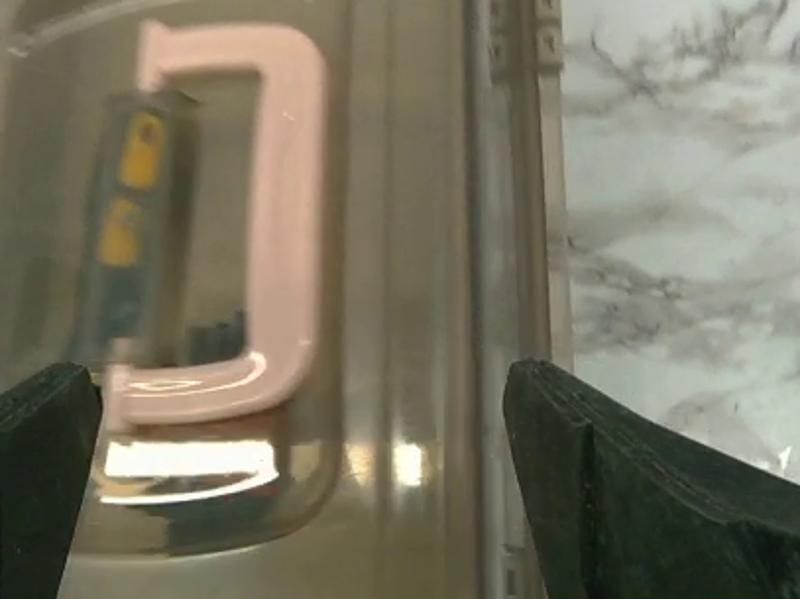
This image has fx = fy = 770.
Give the along-axis distance from the fingertip plane to the handle.
Answer:
Roughly 25 mm.
Would the gripper have to move left or right to meet the handle?
Answer:
Left.
